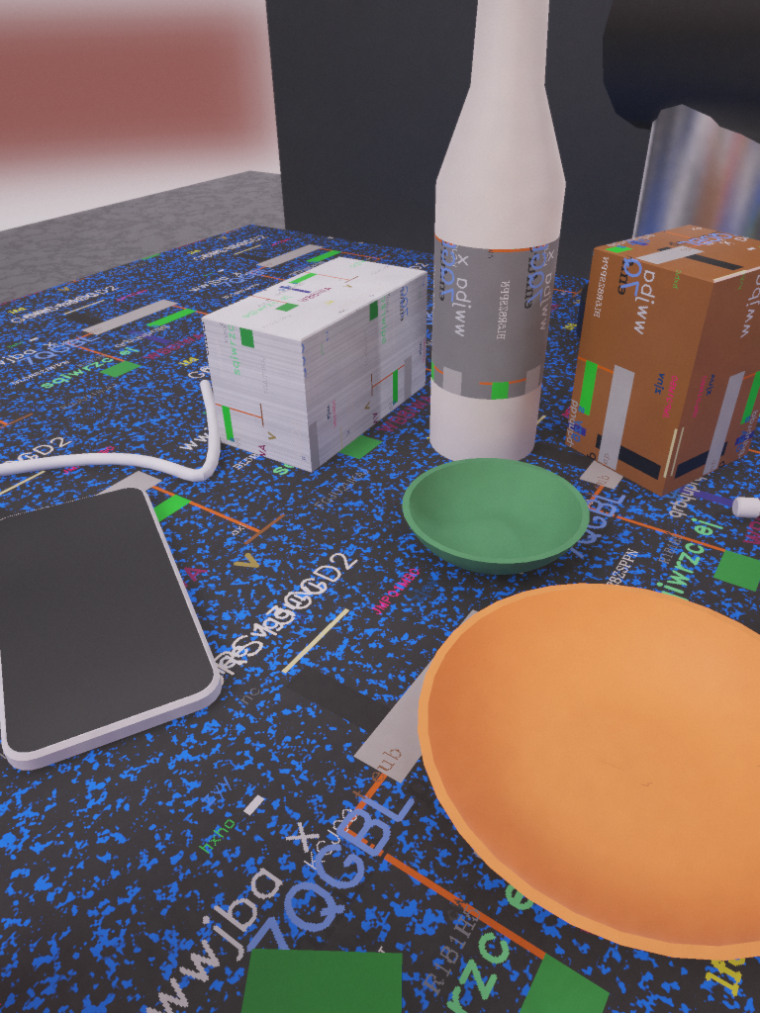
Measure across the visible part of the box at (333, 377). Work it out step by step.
Physical size ≈ 9.9 cm
Opposite edges: (290, 279), (359, 436)
Apparent size = sqrt((359 - 290)^2 + (436 - 279)^2) = 171 px
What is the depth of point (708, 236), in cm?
36.0
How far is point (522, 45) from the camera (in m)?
0.30
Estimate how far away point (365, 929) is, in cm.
19.7
